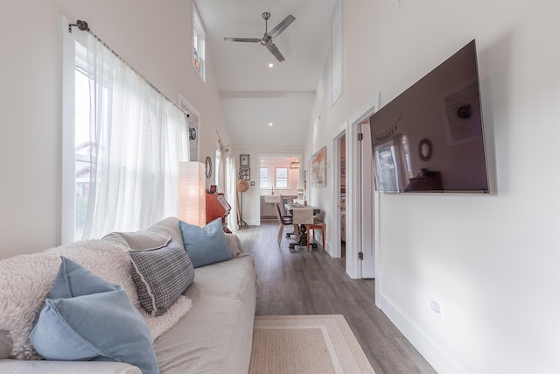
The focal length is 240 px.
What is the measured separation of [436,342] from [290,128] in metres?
6.23

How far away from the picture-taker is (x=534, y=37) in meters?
0.94

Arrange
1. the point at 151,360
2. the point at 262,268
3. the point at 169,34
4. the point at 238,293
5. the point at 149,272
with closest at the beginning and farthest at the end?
1. the point at 151,360
2. the point at 149,272
3. the point at 238,293
4. the point at 169,34
5. the point at 262,268

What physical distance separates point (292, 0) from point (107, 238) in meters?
3.95

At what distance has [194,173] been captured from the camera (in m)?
2.86

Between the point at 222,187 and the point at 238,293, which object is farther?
the point at 222,187

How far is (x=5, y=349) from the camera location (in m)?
0.71

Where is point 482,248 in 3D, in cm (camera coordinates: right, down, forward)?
(101, 31, 118)

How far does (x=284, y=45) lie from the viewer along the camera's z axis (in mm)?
4586

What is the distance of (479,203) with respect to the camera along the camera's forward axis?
1.19 meters

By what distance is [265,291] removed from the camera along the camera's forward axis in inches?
104

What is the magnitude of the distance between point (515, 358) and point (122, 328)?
5.22ft

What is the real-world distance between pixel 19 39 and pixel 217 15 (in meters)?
3.52

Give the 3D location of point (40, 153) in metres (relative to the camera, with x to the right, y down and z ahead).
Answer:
(-1.27, -0.18, 1.26)

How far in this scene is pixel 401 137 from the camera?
167 centimetres

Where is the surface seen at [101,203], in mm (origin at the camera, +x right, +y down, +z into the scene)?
(-1209, 112, 1604)

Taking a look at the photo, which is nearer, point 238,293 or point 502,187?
point 502,187

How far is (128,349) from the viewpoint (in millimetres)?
744

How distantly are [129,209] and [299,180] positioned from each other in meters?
6.28

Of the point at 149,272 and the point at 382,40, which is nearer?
the point at 149,272

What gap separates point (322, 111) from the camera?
493cm

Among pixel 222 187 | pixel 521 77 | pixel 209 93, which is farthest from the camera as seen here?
pixel 222 187

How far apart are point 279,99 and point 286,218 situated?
3.05 m
